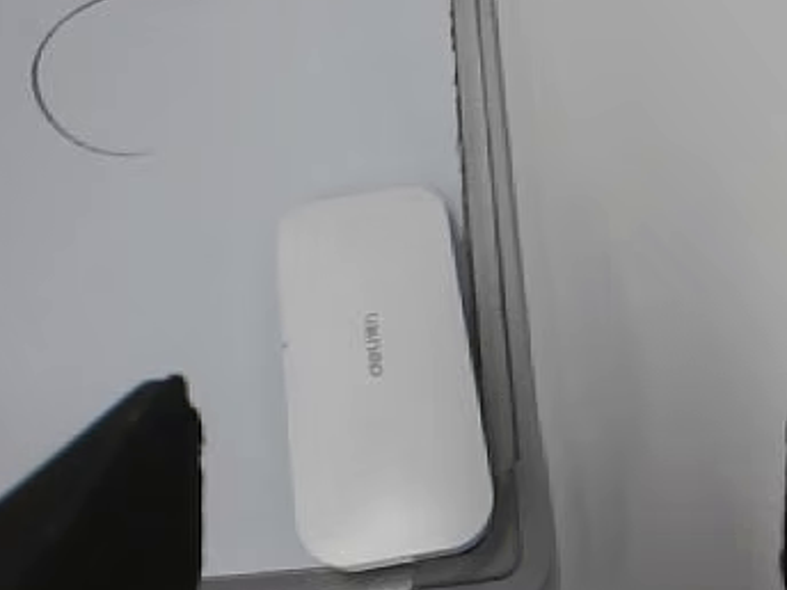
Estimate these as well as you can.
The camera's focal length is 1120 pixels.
- At which pixel can you see an eraser, and how far away, in inches? If something is missing from the image, reply "none".
- [376, 376], 13.4 inches
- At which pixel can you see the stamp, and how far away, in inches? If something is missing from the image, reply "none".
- none
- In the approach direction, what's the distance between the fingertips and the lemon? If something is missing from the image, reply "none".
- none
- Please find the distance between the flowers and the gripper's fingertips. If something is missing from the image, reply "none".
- none
